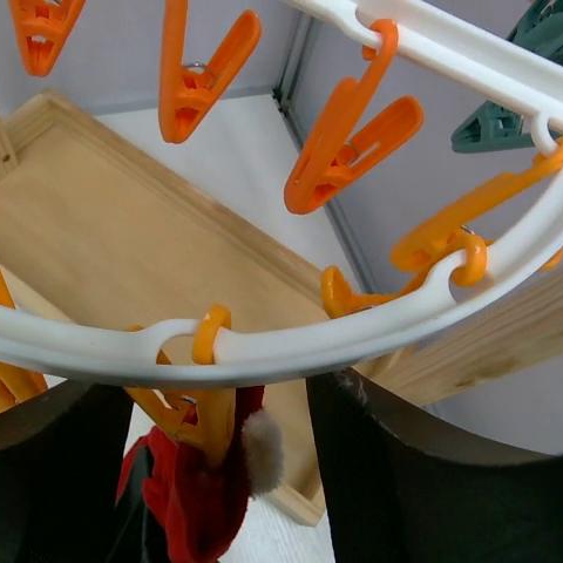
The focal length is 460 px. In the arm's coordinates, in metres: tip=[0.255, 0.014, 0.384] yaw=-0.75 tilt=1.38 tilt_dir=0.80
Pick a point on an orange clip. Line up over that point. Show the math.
Orange clip: at (214, 416)
Where the gripper would land: (184, 477)
Gap right in the image ~ -0.004 m
Gap up in the image ~ -0.028 m (measured parallel to the ground, though from here the point appears above the landing spot)
Image right, in the arm's axes = (cos(yaw), sin(yaw)) = (cos(-0.75), sin(-0.75)) = (0.732, -0.682)
Image up, in the arm's axes = (-sin(yaw), cos(yaw)) = (0.682, 0.732)
Move = gap right * image right + gap up * image up = -0.004 * (0.732, -0.682) + (-0.028) * (0.682, 0.732) = (-0.022, -0.018) m
New position = tip + move = (0.255, 0.014) + (-0.022, -0.018) = (0.233, -0.004) m
Distance to move = sqrt((-0.022)**2 + (-0.018)**2) = 0.028 m
Lined up already (within 0.02 m)? 0.028 >= 0.02, so no
